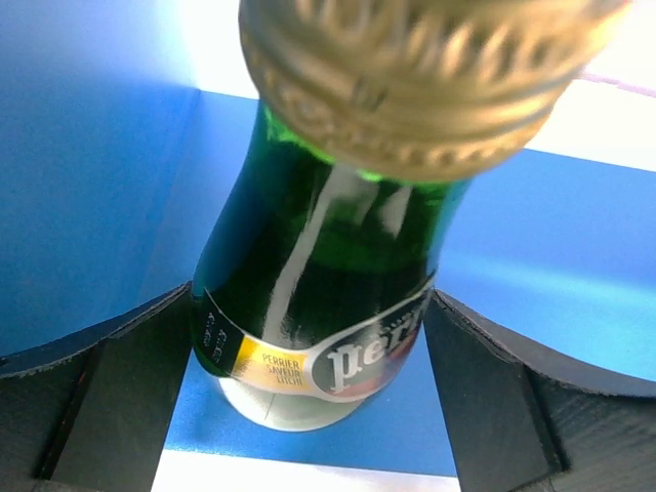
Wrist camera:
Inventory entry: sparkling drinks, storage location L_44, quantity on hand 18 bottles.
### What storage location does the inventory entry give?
The storage location is L_44.

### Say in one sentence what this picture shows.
A close-up from above shows a gold-capped green bottle between two dark gripper fingers against a blue background.

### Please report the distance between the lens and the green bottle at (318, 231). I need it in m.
Looking through the camera, the green bottle at (318, 231) is about 0.084 meters away.

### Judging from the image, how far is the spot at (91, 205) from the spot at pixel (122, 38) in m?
In the real scene, the spot at (91, 205) and the spot at pixel (122, 38) are separated by 0.058 meters, point to point.

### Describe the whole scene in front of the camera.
A green glass bottle with a gold-coloured cap is seen from above, between two dark gripper fingers. Its label has yellow and dark sections with pale lettering. Behind it are bright blue surfaces, with white areas at the top and bottom of the view.

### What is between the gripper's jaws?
A green glass Perrier bottle

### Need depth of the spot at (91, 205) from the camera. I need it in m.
From where the picture was taken, the spot at (91, 205) is about 0.130 meters away.

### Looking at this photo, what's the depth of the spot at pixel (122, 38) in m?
Looking through the camera, the spot at pixel (122, 38) is about 0.135 meters away.

